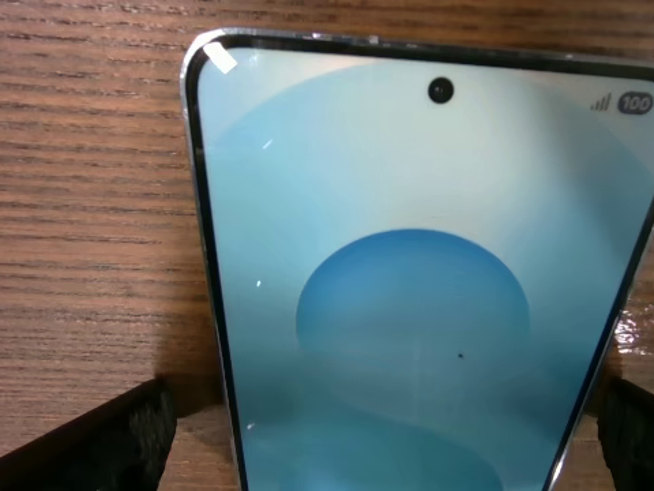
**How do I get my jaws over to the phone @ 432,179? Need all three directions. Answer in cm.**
0.7 cm to the right, 5.2 cm up and 0.6 cm back from the fingertips.

